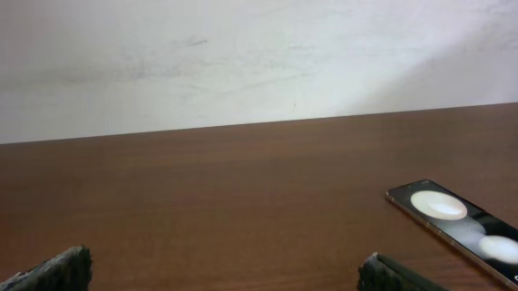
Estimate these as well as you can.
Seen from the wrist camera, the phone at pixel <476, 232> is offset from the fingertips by 10.0 inches to the right.
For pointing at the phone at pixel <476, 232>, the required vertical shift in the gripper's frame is down.
